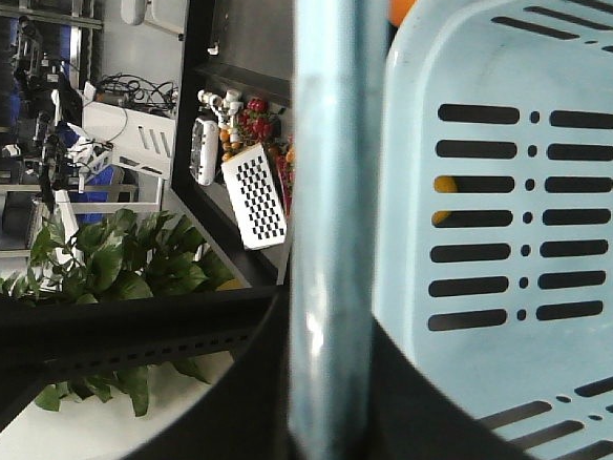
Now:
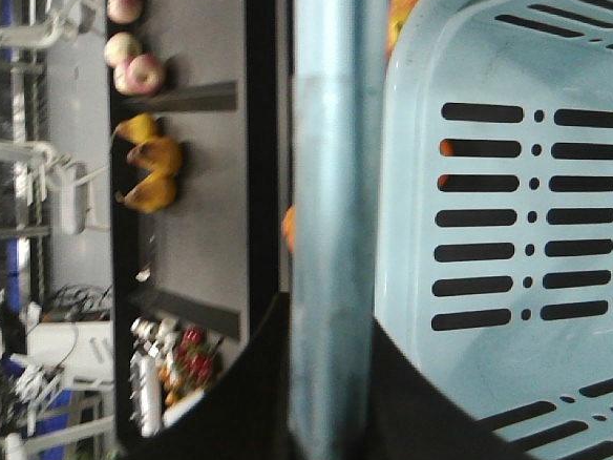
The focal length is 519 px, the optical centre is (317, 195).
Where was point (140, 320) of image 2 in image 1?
[204, 92]
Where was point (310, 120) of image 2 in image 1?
moved
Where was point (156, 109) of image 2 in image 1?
out of view
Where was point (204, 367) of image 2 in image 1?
[264, 129]
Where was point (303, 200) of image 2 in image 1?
moved
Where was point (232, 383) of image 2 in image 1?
on the gripper
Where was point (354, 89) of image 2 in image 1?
moved
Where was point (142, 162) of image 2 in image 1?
out of view
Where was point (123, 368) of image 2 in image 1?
[184, 130]
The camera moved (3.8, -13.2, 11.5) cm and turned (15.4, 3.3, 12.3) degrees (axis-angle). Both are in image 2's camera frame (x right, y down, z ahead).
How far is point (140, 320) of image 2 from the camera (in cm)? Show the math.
In image 1: (204, 92)
Lens distortion: small
With the camera's turn undone = (204, 92) rotated by (-15.4, -3.3, -12.3) degrees = (169, 261)
Parallax in y = 261 - 320 = -59 px
Pixels from centre = 261 - 195 = 66 px
Depth = (focal length × move down - pixels from centre × move ahead) / parallax = (519 × (-13.2) - 66 × 11.5) / (-59) = (-6850.8 - 759) / (-59) = -7609.8 / (-59) = 129.0 cm
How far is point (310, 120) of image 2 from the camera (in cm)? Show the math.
In image 1: it moved, so can't triangulate
Depth ≈ 7.6 cm
